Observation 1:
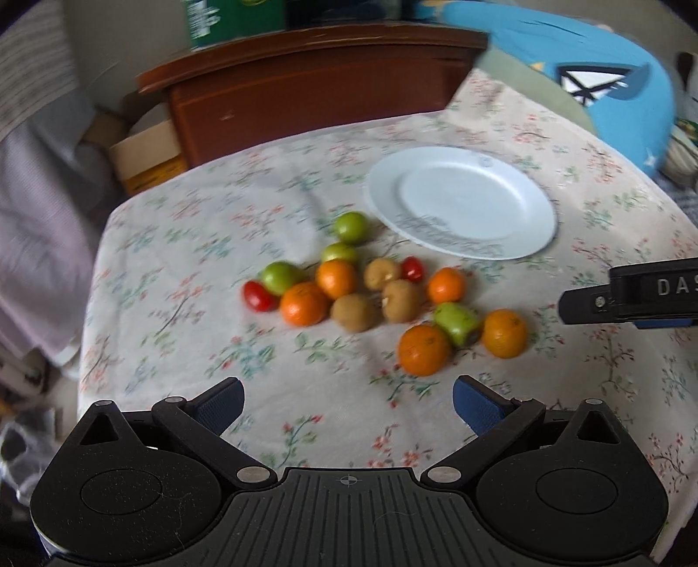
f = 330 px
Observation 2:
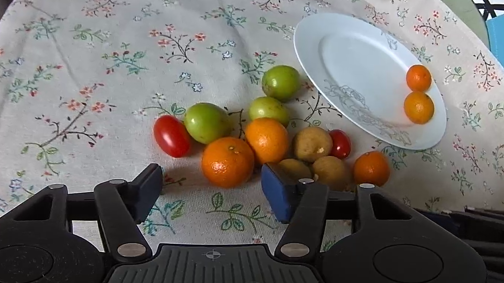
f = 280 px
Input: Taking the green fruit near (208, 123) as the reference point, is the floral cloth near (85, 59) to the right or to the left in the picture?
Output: left
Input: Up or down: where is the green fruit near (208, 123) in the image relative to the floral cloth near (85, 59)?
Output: down
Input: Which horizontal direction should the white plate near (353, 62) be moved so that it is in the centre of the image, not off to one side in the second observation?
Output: left
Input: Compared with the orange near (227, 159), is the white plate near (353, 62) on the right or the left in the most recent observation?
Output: right
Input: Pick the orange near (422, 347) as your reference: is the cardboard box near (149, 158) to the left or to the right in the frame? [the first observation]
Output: left
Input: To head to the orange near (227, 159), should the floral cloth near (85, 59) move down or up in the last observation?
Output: down
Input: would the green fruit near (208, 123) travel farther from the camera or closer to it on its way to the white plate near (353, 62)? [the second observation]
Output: farther
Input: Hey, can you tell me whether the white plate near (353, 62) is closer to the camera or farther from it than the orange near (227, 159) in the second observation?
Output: farther
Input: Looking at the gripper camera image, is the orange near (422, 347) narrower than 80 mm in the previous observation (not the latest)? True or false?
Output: true
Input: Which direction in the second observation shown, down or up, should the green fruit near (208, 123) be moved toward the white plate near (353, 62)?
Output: up
